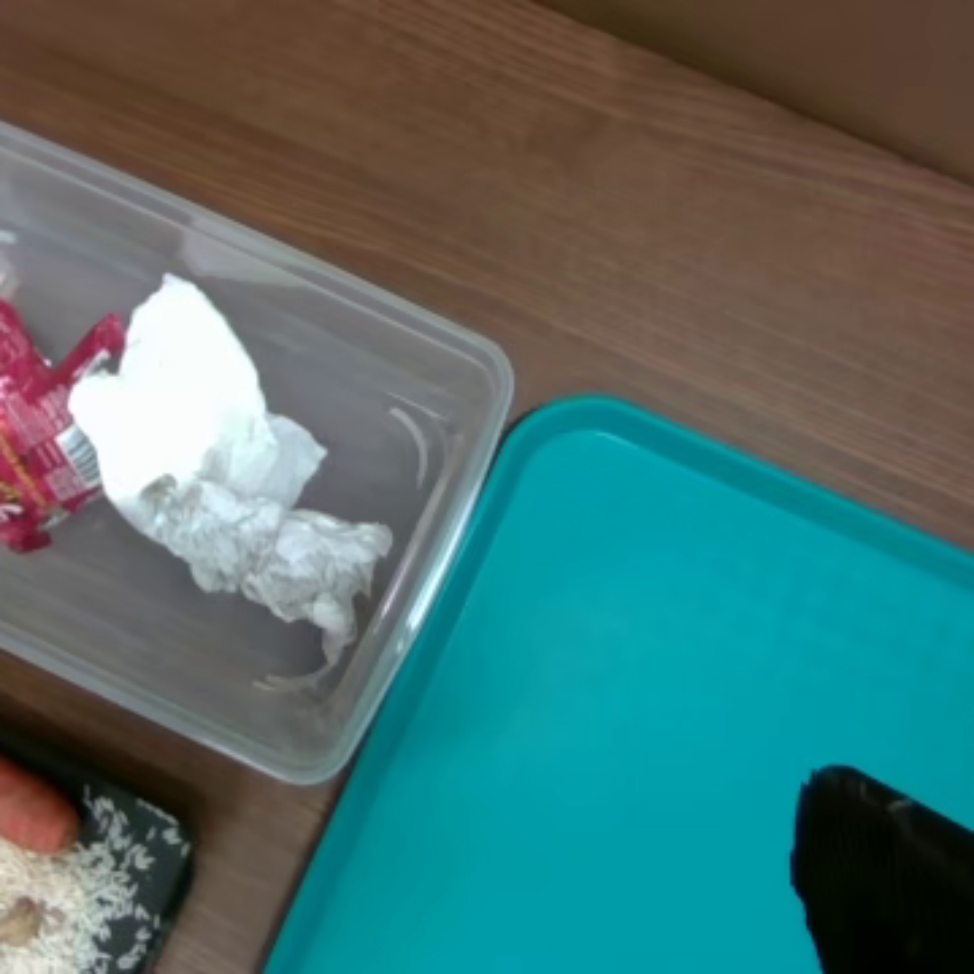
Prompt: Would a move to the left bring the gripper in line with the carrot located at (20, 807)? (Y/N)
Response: Y

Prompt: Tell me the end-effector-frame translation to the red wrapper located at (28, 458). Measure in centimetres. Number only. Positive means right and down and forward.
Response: (-16.5, 9.4, 30.2)

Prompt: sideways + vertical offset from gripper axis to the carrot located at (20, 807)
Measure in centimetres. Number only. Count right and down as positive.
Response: (-16.4, 23.1)

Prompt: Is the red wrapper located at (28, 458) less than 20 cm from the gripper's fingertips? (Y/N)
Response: N

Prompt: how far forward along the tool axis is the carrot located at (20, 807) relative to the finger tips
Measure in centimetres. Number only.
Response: 22.1

